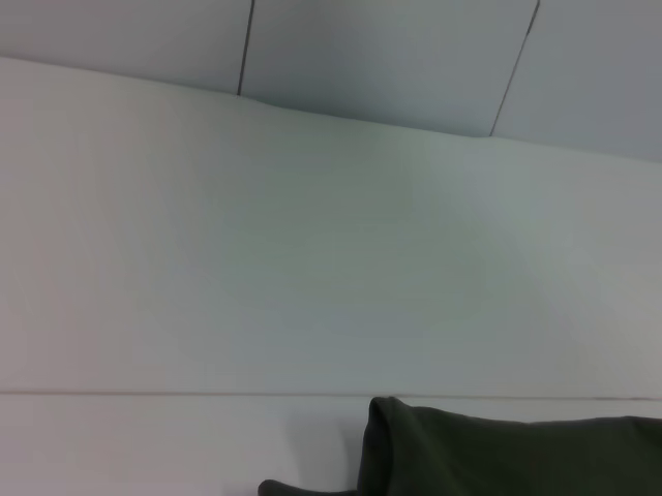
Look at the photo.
Operator: Tell me how far into the scene the spot at pixel <659, 386> sits, measured from the camera. Give it in inches. A rough figure will do.
Robot: That's 18 in.
Operator: Please compute the straight-line distance between the spot at pixel <659, 386> and the spot at pixel <580, 264>. Give it in inches. A rough figure will do.
Robot: Straight line: 8 in.
Operator: The spot at pixel <149, 78>: less than 24 in from camera? (yes/no)
Robot: No
Operator: Looking at this photo, what's the depth of the spot at pixel <580, 264>? Give it in inches. A rough figure will do.
Robot: About 25 in from the camera.
Operator: Which has the larger distance to the camera, the spot at pixel <621, 252> or the spot at pixel <375, 437>?
Robot: The spot at pixel <621, 252> is deeper.
